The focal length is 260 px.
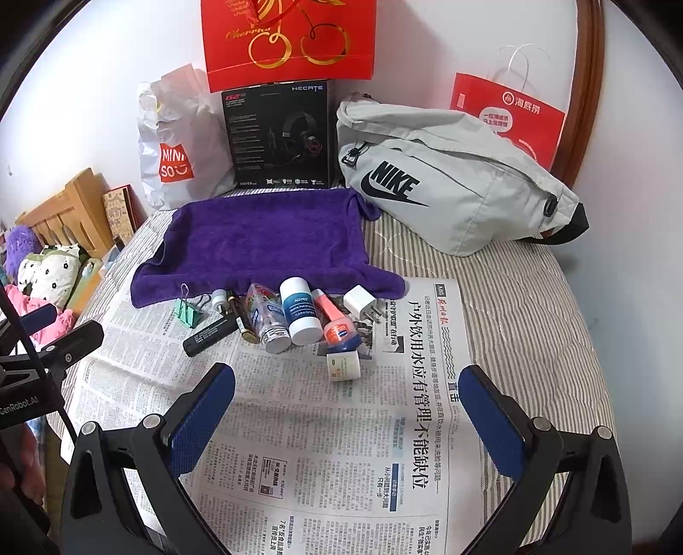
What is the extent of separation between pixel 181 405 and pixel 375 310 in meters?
0.26

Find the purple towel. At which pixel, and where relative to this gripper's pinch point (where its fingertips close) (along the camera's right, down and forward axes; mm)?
(265, 239), offset (-133, -118, 274)

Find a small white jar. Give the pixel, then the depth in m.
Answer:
(342, 365), 0.245 m

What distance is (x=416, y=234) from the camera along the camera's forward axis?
1.374 ft

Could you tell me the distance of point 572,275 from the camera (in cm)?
40.4

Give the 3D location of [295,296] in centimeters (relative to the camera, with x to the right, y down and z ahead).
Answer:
(-5.8, 0.7, 29.0)

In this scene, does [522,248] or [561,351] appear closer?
[561,351]

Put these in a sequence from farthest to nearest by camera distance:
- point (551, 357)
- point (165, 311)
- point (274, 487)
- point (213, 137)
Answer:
point (213, 137)
point (165, 311)
point (551, 357)
point (274, 487)

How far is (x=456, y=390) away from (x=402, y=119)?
39.7 centimetres

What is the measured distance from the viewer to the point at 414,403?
0.778ft

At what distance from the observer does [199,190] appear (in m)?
0.47

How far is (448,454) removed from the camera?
205 mm

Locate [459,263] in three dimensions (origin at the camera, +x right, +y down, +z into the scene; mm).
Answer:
(175, -42, 383)

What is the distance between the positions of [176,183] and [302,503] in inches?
22.59

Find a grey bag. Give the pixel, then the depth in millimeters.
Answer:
[453, 188], 320 millimeters

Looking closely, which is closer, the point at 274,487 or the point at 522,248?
the point at 274,487

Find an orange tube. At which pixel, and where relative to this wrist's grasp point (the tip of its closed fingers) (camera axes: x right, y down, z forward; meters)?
(337, 322), offset (-0.011, -0.002, 0.147)

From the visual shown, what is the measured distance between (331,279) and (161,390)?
0.806 feet

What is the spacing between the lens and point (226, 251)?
38.6 centimetres

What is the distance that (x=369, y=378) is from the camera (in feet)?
0.86

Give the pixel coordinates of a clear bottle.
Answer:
[267, 314]

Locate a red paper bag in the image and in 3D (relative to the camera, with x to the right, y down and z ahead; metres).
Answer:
(508, 115), at (0.299, -0.323, 0.337)

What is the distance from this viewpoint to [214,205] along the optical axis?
437 mm
